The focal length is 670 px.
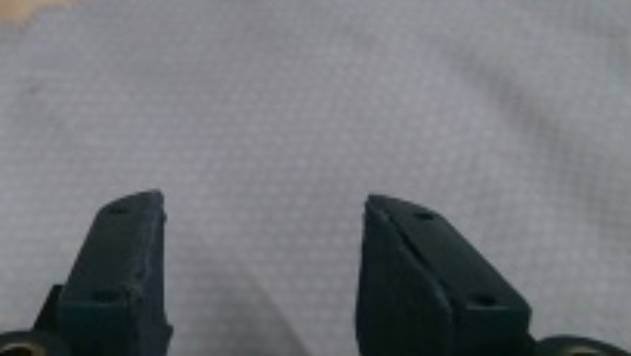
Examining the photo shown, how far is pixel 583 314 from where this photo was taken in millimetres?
136

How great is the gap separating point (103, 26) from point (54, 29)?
1.2 cm

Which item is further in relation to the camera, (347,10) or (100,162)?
(347,10)

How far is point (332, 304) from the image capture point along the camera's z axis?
0.130 m

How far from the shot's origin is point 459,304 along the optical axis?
71mm

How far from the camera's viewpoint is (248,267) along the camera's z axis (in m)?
0.132

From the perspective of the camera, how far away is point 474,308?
71 millimetres

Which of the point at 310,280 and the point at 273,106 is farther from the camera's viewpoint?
the point at 273,106

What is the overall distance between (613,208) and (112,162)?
106 mm

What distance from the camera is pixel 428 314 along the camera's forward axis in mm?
75

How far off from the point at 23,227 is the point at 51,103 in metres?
0.032

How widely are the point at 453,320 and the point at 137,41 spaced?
0.116 metres

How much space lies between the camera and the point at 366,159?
15.0 cm

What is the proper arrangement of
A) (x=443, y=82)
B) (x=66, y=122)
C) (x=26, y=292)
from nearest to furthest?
(x=26, y=292), (x=66, y=122), (x=443, y=82)

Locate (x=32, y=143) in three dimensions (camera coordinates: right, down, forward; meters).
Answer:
(-0.062, -0.008, 0.140)

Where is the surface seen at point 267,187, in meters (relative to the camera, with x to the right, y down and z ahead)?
(-0.010, 0.002, 0.142)

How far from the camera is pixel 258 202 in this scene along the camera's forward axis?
0.459 ft

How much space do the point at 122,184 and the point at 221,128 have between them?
26 mm

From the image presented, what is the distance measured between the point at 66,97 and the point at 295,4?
62 millimetres

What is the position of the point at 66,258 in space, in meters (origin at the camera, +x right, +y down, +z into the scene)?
(-0.049, 0.016, 0.127)

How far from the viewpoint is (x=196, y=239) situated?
13.3 centimetres

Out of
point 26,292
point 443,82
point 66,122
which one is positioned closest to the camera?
point 26,292

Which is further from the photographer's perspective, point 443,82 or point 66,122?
point 443,82
